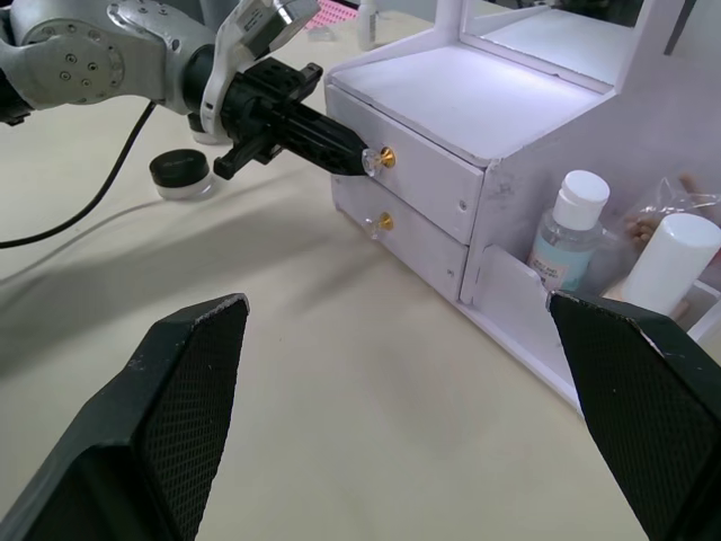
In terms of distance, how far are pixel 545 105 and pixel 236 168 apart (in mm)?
199

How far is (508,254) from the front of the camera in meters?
0.264

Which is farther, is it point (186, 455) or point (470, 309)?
point (470, 309)

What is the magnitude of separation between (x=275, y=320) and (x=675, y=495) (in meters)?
0.270

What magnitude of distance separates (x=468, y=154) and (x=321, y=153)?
0.100 m

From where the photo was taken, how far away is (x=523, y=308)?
0.267 metres

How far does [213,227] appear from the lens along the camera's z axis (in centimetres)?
38.7

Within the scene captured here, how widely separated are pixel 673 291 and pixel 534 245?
0.243ft

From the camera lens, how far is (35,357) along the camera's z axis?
287 millimetres

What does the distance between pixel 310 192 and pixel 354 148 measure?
0.469ft

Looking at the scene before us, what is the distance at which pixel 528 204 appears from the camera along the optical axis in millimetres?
273

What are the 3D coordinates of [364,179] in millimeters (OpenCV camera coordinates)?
(3, -66, 340)

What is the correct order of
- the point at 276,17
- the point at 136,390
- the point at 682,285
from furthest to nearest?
the point at 276,17 > the point at 682,285 > the point at 136,390

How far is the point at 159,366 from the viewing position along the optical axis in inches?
2.54

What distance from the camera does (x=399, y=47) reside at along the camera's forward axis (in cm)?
34.9

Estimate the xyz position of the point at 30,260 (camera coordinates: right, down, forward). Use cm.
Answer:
(-26.1, -0.4, 35.0)

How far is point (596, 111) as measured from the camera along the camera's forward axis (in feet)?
0.856

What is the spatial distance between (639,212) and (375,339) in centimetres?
17.3

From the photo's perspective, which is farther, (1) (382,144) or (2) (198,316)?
(1) (382,144)

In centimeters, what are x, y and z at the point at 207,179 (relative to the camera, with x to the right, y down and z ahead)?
(-14.7, -8.3, 42.8)

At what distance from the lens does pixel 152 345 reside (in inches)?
2.73

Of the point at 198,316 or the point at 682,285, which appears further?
the point at 682,285

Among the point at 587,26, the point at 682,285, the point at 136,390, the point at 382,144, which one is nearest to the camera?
the point at 136,390
